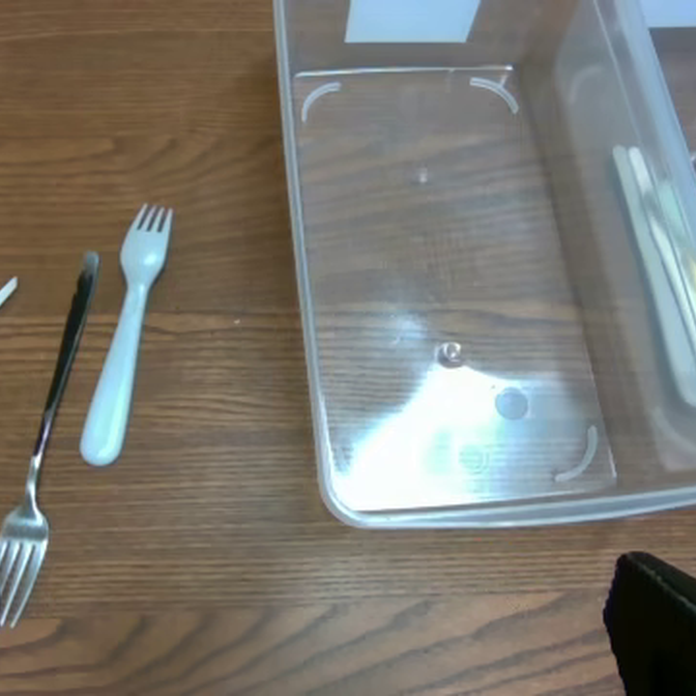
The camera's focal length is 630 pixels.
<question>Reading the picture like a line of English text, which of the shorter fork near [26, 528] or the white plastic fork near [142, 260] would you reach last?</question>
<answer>the white plastic fork</answer>
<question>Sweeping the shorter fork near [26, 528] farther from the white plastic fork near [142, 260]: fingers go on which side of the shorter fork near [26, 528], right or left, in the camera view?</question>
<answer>right</answer>
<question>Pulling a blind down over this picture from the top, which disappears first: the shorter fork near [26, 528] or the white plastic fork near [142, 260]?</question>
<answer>the white plastic fork</answer>
